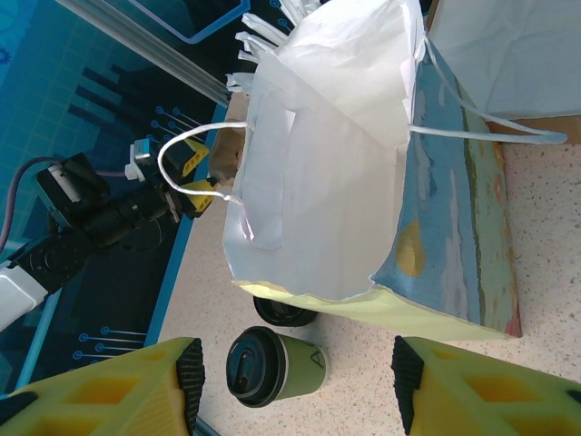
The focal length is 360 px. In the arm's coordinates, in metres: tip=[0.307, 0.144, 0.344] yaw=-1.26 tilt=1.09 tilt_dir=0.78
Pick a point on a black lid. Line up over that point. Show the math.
Black lid: at (255, 362)
Where the gripper would land: (542, 380)
Error right in the picture ~ -0.250 m
Error up in the picture ~ 0.024 m
Picture right, in the arm's axes = (cos(yaw), sin(yaw)) = (cos(-1.26), sin(-1.26)) = (0.306, -0.952)
Picture up, in the arm's axes = (-sin(yaw), cos(yaw)) = (0.952, 0.306)
Move = error right * picture right + error up * picture up = -0.250 * (0.306, -0.952) + 0.024 * (0.952, 0.306) = (-0.054, 0.245) m
Target = tip + move = (0.307, 0.144) + (-0.054, 0.245) = (0.253, 0.389) m
Length of the move = sqrt((-0.054)**2 + 0.245**2) = 0.251 m
Lined up already (within 0.02 m)? 0.251 >= 0.02, so no
